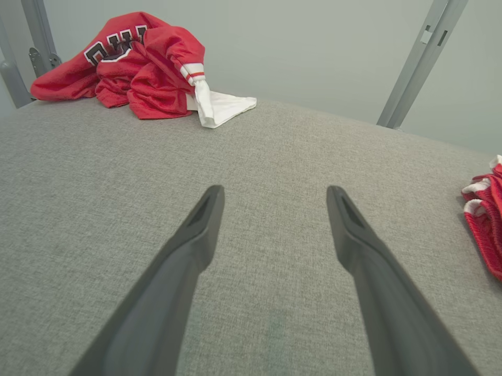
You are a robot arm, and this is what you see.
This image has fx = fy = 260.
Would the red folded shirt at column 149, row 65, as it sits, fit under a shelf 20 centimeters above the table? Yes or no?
yes
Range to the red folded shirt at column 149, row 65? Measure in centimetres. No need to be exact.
29
